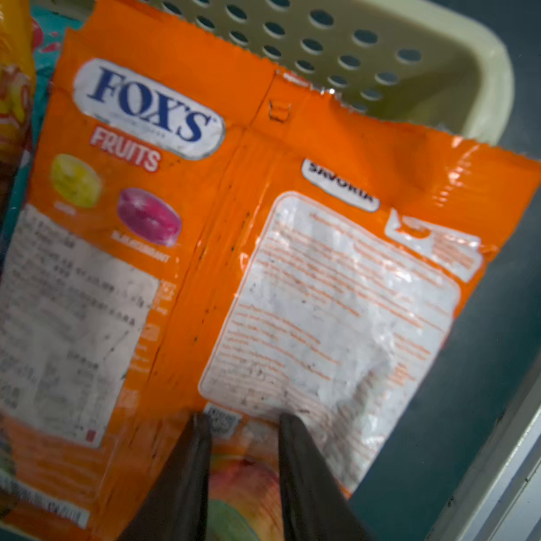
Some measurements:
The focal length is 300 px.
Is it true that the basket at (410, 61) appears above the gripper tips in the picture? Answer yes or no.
yes
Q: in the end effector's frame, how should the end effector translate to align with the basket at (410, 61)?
right by 52 millimeters, then up by 98 millimeters
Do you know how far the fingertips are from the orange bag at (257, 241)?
approximately 57 millimeters
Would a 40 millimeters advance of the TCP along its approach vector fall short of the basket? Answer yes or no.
yes
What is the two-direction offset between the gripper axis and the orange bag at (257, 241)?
right by 3 millimeters, then up by 56 millimeters
